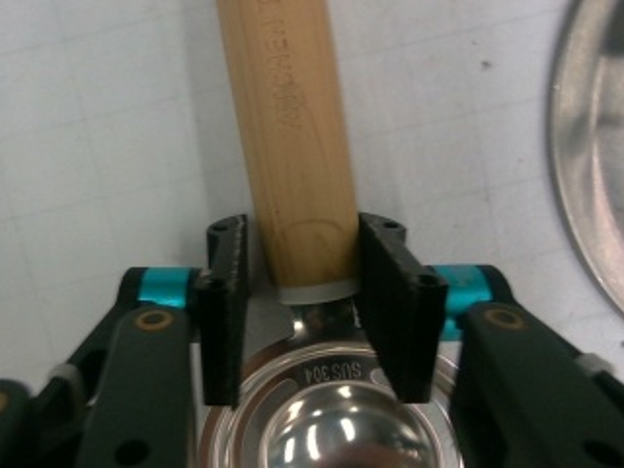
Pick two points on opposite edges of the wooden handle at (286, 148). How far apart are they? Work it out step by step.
Real size ≈ 1.9 cm
Endpoints: (246, 155), (346, 138)
Apparent size = √((346 − 246)² + (155 − 138)²) = 101 px
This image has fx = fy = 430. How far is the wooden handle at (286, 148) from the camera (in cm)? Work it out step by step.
Depth = focal length × real size ÷ apparent size = 430 × 1.9 ÷ 101 = 8.1 cm
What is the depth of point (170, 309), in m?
0.064
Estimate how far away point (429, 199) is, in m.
0.105
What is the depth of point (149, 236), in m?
0.105
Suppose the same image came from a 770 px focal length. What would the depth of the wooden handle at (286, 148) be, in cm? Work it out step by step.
Depth = focal length × real size ÷ apparent size = 770 × 1.9 ÷ 101 = 14.5 cm
